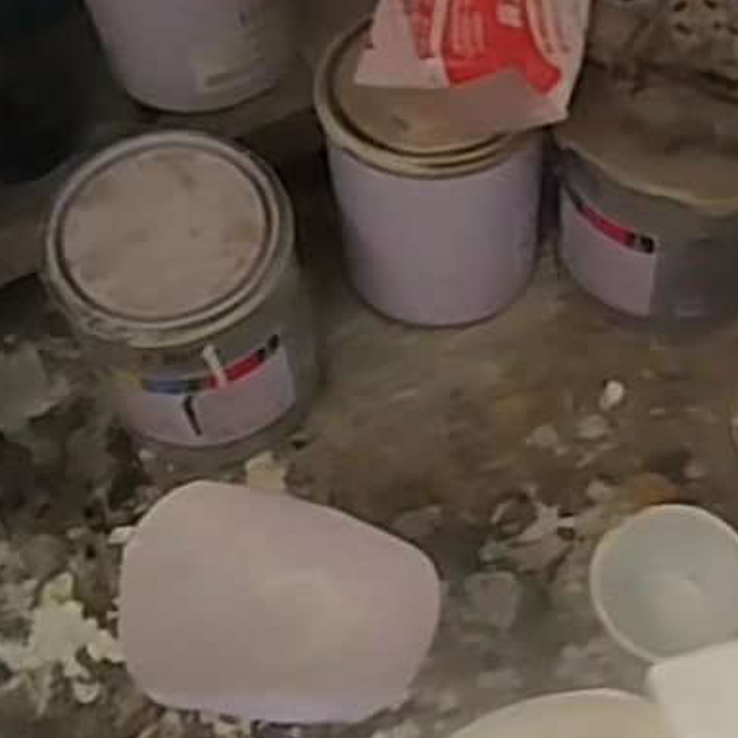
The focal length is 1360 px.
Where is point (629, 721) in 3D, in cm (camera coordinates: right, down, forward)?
(5.6, 7.6, 29.1)

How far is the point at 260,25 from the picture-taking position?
2.257 feet

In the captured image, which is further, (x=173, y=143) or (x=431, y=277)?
(x=431, y=277)

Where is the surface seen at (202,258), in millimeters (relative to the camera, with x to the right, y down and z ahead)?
(-70, -47, 580)

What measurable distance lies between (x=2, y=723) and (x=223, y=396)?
179 millimetres

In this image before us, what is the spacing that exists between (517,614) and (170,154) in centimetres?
26.4

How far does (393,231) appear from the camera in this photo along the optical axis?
65.2cm

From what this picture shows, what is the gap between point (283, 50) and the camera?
70.8 cm

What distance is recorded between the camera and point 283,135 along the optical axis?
2.266 feet

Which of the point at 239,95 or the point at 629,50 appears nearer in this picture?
the point at 629,50

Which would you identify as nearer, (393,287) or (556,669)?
(556,669)

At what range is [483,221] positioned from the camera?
64.9 cm

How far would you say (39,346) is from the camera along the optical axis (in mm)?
721

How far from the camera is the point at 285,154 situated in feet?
2.276

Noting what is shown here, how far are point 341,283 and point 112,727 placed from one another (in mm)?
248

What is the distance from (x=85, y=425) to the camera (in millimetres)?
700

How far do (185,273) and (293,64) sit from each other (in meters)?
0.190

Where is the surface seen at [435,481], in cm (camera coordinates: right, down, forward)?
(3.3, 5.5, 67.1)

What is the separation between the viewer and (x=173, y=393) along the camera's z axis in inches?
24.27

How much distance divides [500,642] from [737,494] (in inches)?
5.38

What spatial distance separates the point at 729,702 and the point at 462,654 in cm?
35.4
